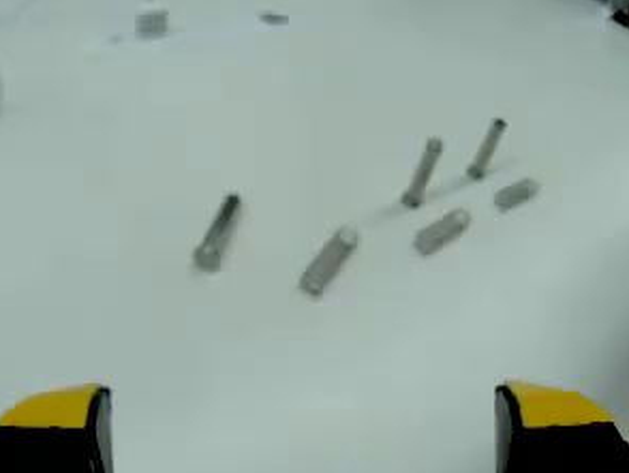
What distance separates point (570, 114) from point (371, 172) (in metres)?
0.359

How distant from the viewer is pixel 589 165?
44.6 centimetres

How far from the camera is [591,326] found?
0.957 feet

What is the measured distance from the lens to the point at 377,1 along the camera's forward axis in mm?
678

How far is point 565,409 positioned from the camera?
8.8 centimetres

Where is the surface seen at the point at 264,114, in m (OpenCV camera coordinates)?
(-0.045, -0.108, 0.392)

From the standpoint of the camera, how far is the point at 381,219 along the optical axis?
32.9cm

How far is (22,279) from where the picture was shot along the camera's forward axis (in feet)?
0.773

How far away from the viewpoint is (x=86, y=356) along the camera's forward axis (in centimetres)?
21.7

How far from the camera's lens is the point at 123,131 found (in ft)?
1.121

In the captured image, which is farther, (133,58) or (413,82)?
(413,82)

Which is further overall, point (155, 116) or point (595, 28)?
point (595, 28)

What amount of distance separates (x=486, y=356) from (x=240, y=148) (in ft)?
0.784

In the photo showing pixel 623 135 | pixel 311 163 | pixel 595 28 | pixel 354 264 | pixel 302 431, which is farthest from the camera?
pixel 595 28

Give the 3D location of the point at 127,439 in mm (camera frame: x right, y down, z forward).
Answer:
(-89, 102, 194)

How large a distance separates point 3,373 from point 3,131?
223 mm

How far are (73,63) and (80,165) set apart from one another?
170 mm

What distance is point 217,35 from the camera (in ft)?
1.590

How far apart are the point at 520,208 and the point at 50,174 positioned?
38.5 cm

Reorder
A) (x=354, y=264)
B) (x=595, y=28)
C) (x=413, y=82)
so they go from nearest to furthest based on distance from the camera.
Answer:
(x=354, y=264), (x=413, y=82), (x=595, y=28)

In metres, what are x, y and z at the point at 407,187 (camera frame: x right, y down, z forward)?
(0.075, -0.039, 0.360)

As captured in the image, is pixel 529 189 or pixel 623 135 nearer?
pixel 529 189

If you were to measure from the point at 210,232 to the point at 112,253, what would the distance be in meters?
0.065
